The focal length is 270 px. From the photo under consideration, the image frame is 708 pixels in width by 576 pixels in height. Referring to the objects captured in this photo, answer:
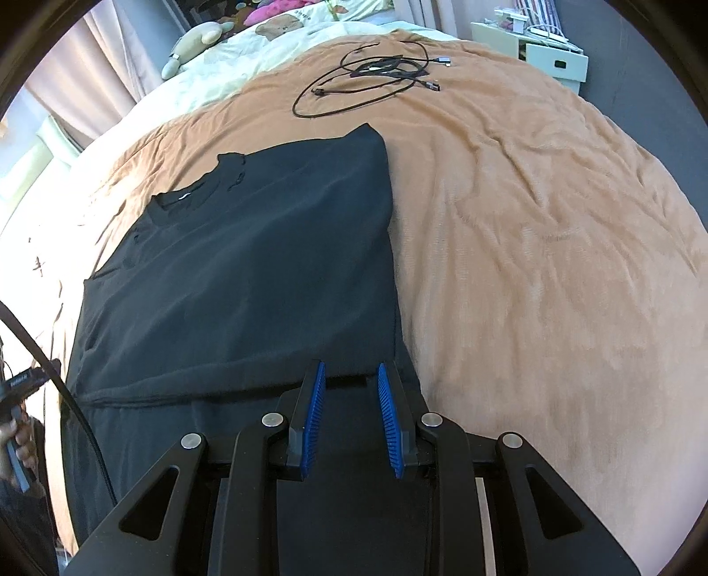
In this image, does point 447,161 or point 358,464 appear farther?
point 447,161

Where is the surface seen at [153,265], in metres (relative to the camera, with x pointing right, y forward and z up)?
(-0.258, 0.305, 0.049)

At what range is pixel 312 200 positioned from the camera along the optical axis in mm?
247

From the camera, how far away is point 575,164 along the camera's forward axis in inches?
7.09

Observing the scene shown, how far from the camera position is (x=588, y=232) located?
154mm

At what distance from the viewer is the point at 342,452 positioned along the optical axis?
14.6 centimetres

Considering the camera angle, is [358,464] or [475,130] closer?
[358,464]

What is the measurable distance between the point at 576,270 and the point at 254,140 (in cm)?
43.7

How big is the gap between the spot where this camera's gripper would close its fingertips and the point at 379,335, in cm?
5.0

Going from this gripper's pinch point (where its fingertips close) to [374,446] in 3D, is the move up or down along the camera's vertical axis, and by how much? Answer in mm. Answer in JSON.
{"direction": "down", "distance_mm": 43}

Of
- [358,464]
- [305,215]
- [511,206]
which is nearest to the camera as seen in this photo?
[358,464]

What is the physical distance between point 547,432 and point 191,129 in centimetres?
81.1

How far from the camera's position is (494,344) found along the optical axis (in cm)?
15.1

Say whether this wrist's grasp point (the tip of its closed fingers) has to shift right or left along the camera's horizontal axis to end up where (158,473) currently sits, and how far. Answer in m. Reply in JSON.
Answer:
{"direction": "left", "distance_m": 0.051}

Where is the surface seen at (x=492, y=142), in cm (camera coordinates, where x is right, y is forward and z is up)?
(13.6, 21.8, 15.4)

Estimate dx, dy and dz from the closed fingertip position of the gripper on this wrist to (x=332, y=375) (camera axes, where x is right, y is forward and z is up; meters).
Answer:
(-0.013, 0.038, -0.007)

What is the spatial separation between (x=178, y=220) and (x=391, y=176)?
11.44 inches

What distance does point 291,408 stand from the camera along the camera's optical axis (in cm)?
8.8

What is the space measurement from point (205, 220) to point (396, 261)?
0.796 feet

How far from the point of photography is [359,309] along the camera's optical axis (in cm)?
18.8

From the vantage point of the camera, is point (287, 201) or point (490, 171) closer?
point (490, 171)

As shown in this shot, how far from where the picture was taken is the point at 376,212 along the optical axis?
0.219 meters

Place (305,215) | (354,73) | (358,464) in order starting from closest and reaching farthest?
1. (358,464)
2. (305,215)
3. (354,73)

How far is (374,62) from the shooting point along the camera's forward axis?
38.7 centimetres

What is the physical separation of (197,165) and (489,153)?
454 mm

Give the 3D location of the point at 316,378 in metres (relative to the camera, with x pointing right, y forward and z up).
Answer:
(-0.013, 0.105, -0.029)

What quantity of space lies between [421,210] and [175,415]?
26.3cm
